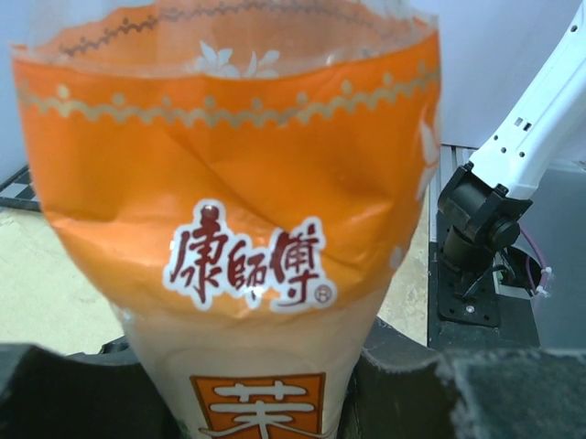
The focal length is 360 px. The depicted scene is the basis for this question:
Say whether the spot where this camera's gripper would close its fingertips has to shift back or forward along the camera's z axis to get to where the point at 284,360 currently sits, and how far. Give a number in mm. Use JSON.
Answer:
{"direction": "back", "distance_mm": 95}

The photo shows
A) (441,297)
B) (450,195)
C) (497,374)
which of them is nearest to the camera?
(497,374)

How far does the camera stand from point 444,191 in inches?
16.51

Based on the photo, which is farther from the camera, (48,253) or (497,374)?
(48,253)

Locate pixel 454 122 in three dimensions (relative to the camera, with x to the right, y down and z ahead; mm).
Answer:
(294, -190, 670)

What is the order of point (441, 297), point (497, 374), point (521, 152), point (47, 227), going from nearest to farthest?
1. point (497, 374)
2. point (521, 152)
3. point (441, 297)
4. point (47, 227)

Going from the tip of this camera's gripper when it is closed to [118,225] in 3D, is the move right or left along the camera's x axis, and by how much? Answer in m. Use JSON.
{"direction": "left", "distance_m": 0.016}

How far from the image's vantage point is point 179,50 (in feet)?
0.149

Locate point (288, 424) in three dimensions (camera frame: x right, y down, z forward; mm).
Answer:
(-2, 38, 67)

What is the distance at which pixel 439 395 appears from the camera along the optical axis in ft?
0.105

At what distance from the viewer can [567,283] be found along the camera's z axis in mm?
470

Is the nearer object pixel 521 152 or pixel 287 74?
pixel 287 74

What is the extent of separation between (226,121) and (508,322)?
1.591ft

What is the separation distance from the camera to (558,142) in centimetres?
34.7

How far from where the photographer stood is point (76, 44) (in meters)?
0.045

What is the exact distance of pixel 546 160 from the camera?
356 mm

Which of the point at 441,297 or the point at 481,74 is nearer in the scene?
the point at 441,297

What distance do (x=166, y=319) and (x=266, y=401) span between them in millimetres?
24

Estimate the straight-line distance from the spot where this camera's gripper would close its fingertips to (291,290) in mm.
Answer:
103

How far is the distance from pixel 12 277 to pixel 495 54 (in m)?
0.815

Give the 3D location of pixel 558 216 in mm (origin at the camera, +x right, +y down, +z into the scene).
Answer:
(411, -10, 559)

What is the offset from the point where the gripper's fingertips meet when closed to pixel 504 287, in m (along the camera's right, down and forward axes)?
(0.279, 0.061, 0.316)

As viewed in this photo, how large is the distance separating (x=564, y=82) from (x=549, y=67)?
22mm

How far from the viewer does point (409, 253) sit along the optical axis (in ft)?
1.698

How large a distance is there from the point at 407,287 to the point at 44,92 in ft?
1.573

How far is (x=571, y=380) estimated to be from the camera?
0.107 feet

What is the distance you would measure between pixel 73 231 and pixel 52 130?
1.3 centimetres
